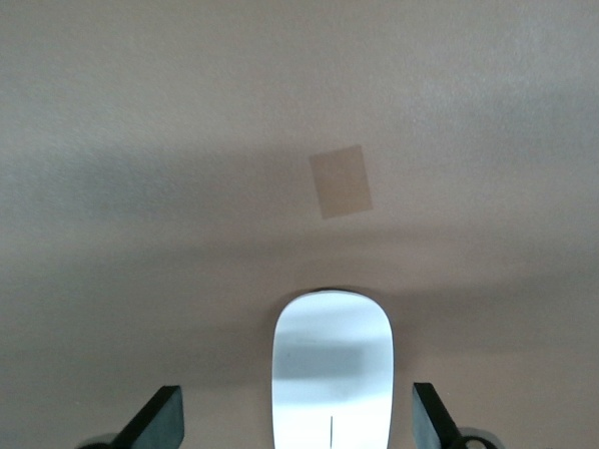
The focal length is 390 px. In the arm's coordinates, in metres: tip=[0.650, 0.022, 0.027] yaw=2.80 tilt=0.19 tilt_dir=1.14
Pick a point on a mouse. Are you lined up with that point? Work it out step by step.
Mouse: pixel (333, 356)
Going straight down, the gripper lands at: (302, 363)
Gap right in the image ≈ 0.015 m
Gap up in the image ≈ 0.003 m
Image right, in the arm's axes = (cos(yaw), sin(yaw)) = (cos(2.80), sin(2.80)) = (-0.942, 0.335)
Image up, in the arm's axes = (-sin(yaw), cos(yaw)) = (-0.335, -0.942)
Move = gap right × image right + gap up × image up = 0.015 × (-0.942, 0.335) + 0.003 × (-0.335, -0.942) = (-0.015, 0.002) m
New position = tip + move = (0.650, 0.022) + (-0.015, 0.002) = (0.635, 0.024) m
Distance to move = √((-0.015)² + 0.002²) = 0.015 m
Lined up (within 0.02 m)? 0.015 < 0.02, so yes
